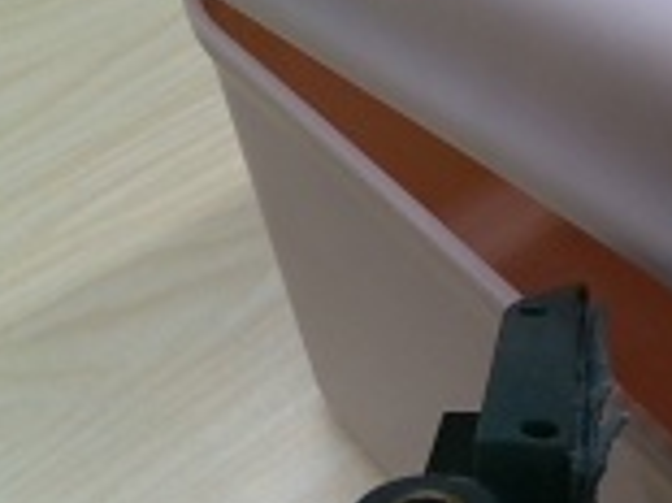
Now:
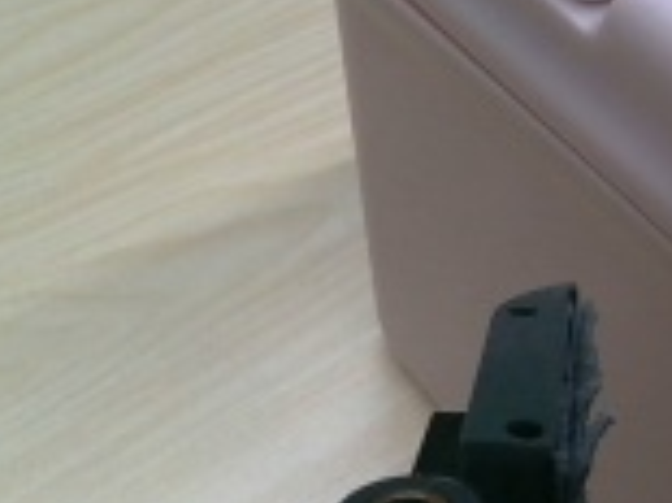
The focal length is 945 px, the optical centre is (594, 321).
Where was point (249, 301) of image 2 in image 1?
[188, 367]
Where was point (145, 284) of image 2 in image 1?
[82, 357]
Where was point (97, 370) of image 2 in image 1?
[35, 451]
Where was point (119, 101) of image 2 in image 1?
[53, 170]
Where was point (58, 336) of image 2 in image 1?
out of view
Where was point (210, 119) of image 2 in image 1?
[145, 181]
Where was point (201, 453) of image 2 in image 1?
out of view
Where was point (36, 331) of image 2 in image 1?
out of view
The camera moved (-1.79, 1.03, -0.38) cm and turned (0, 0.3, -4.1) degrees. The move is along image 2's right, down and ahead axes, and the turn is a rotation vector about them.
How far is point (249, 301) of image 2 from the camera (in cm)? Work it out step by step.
Same point in image 1: (188, 367)
Lens distortion: small
With the camera's turn undone = (188, 367) rotated by (0, -0.3, 4.1) degrees = (180, 338)
Shift in x = 180 - 249 = -69 px
Pixels from centre = 180 - 594 = -414 px
Depth = (focal length * move right - pixels from centre * move ahead) / shift = (945 * (-1.79) - (-414) * (-0.38)) / (-69) = (-1691.55 - 157.32) / (-69) = -1848.87 / (-69) = 26.8 cm
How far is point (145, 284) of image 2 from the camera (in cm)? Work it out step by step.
Same point in image 1: (82, 357)
Lens distortion: small
With the camera's turn undone = (82, 357) rotated by (0, -0.3, 4.1) degrees = (74, 320)
Shift in x = 74 - 145 = -71 px
Pixels from centre = 74 - 594 = -520 px
Depth = (focal length * move right - pixels from centre * move ahead) / shift = (945 * (-1.79) - (-520) * (-0.38)) / (-71) = (-1691.55 - 197.6) / (-71) = -1889.15 / (-71) = 26.6 cm
